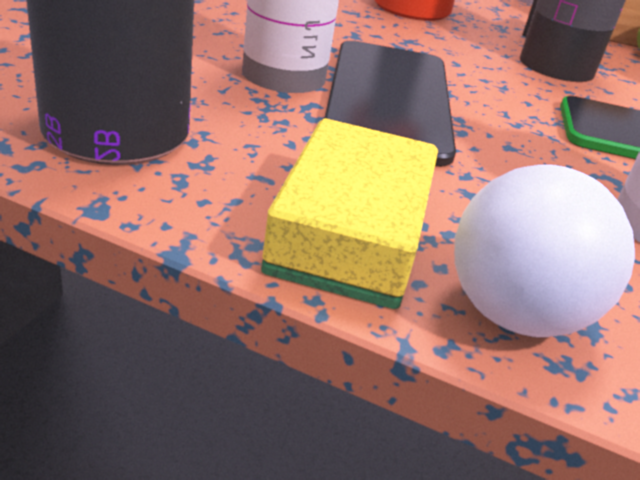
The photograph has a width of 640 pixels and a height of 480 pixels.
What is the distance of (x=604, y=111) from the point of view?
45.7 centimetres

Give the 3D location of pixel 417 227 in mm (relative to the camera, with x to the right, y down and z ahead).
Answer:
(38, -5, 267)

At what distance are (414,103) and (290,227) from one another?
19.1 centimetres

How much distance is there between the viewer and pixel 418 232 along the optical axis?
26.6 cm

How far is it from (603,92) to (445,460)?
94.7 centimetres

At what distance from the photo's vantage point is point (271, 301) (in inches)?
10.53

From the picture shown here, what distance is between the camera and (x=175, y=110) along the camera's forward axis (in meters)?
0.329

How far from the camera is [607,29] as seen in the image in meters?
0.499

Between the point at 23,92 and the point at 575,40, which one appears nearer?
the point at 23,92

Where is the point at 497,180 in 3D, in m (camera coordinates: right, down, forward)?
(0.067, -0.022, 0.258)

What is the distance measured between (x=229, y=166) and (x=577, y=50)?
0.991ft

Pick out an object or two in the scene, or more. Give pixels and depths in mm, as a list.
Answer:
- phone (393,95): 427 mm

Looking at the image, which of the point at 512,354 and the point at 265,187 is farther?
the point at 265,187

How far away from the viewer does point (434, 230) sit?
325 millimetres

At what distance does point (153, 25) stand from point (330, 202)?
11.1cm

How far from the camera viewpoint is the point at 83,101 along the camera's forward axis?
306 mm

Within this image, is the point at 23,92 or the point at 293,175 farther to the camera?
the point at 23,92

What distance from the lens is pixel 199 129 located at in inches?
14.63
